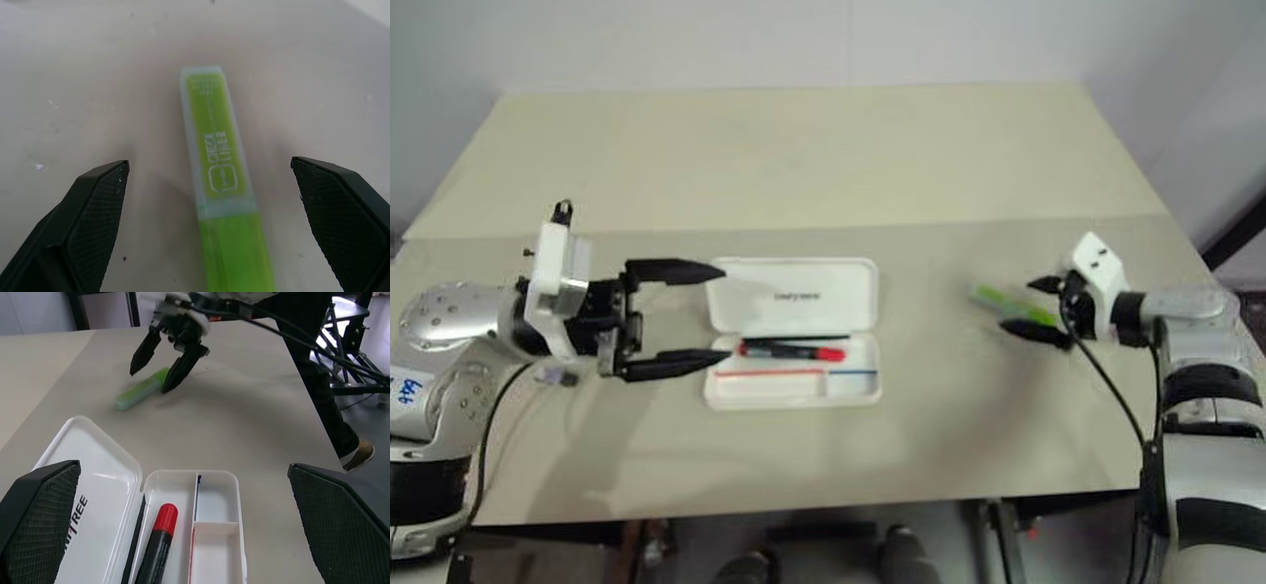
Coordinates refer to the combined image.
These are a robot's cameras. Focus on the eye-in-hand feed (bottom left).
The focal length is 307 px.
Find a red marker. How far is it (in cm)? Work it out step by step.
Pixel: (151, 567)
Edge pixels: (139, 569), (163, 575)
Size in pixels = √((163 - 139)² + (575 - 569)²) = 25 px
True size ≈ 1.8 cm
Distance = focal length · true size / size in pixels = 307 · 1.8 / 25 = 22.1 cm
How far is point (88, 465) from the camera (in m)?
0.252
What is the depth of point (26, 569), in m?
0.064
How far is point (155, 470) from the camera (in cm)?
33.5
